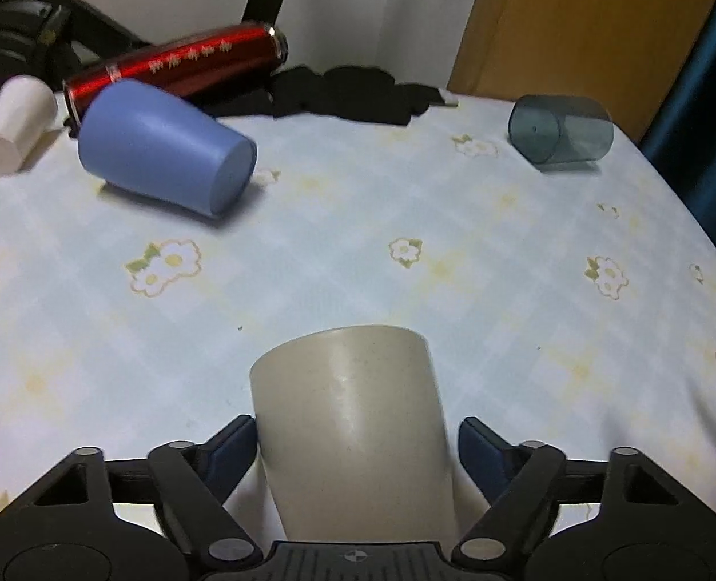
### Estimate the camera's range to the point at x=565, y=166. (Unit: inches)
About 14.5 in

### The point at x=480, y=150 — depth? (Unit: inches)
About 13.7 in

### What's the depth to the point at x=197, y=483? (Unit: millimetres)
About 78 mm

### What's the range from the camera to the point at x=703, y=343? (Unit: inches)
About 10.1 in

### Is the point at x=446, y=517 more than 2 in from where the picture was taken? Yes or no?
Yes

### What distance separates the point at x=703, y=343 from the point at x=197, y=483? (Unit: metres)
About 0.356 m

